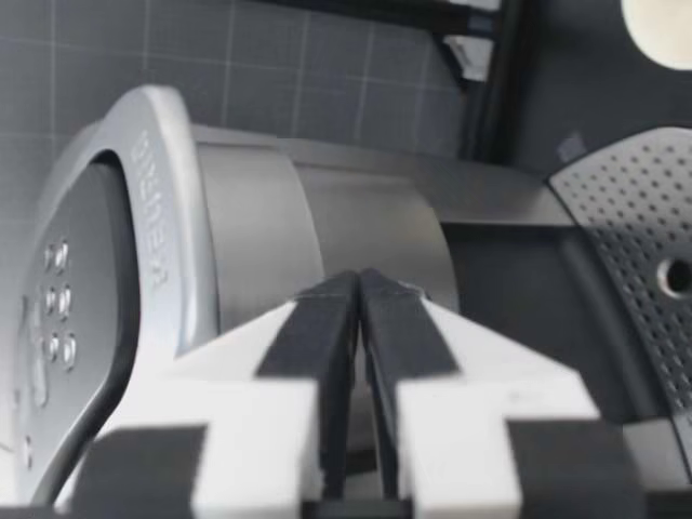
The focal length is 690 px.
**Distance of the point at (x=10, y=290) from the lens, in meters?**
~0.396 m

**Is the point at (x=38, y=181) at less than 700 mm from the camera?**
yes

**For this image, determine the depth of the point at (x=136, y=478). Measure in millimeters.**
~54 mm

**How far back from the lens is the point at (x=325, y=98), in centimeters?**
~43.4 cm

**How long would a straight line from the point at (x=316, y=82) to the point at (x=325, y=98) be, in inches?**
~0.5 in

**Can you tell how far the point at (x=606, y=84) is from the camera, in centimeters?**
~40.4 cm

